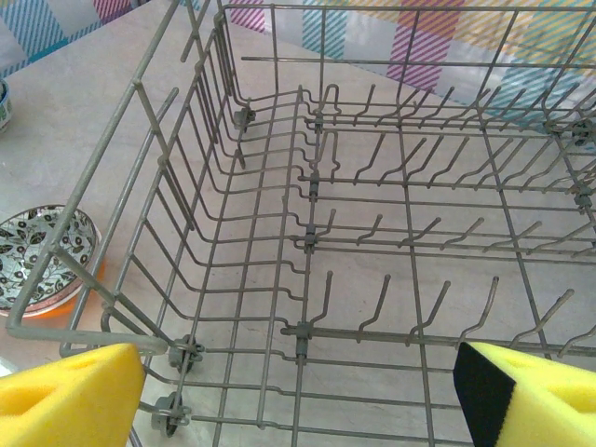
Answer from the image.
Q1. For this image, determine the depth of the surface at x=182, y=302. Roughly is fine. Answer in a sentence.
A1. Seen from the camera, the surface at x=182, y=302 lies at a depth of 39 centimetres.

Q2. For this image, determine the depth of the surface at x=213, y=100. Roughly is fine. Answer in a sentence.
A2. Seen from the camera, the surface at x=213, y=100 lies at a depth of 59 centimetres.

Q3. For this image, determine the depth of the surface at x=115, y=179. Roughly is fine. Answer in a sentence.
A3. Seen from the camera, the surface at x=115, y=179 lies at a depth of 50 centimetres.

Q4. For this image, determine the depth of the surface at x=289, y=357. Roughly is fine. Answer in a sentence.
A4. Seen from the camera, the surface at x=289, y=357 lies at a depth of 36 centimetres.

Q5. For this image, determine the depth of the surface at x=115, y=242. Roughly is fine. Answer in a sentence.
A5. Seen from the camera, the surface at x=115, y=242 lies at a depth of 44 centimetres.

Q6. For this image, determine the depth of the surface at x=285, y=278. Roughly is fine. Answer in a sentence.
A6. Seen from the camera, the surface at x=285, y=278 lies at a depth of 40 centimetres.

